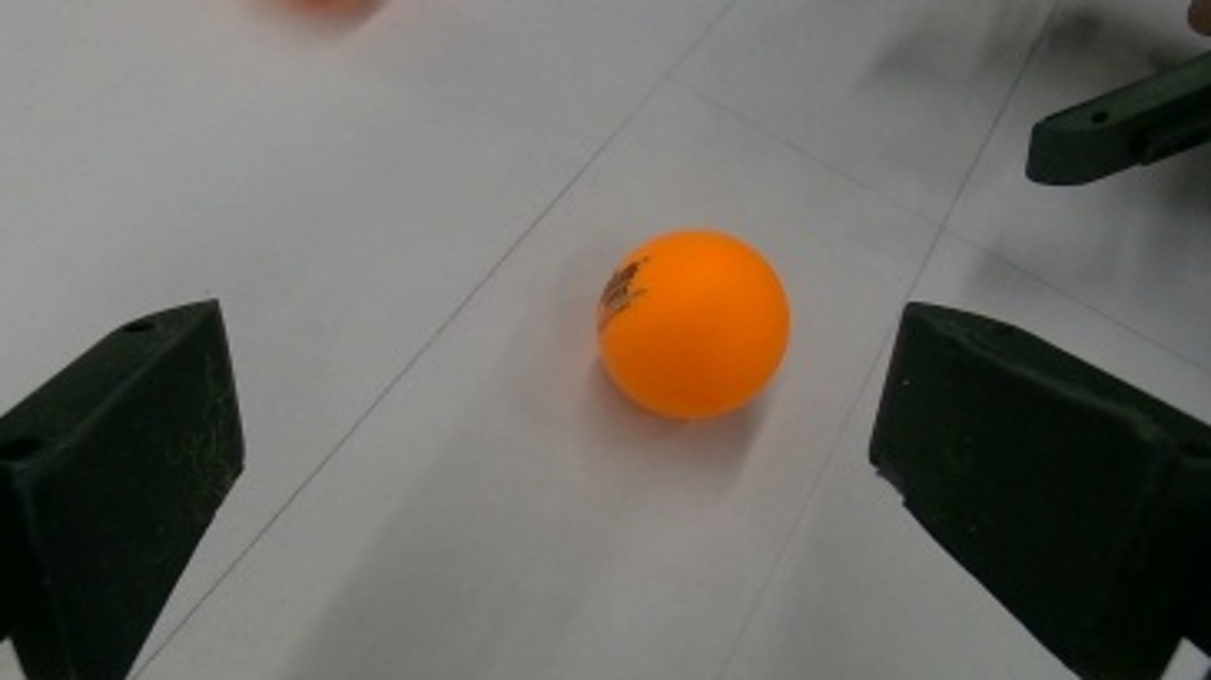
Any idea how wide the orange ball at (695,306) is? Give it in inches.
1.5
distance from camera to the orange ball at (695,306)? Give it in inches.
5.4
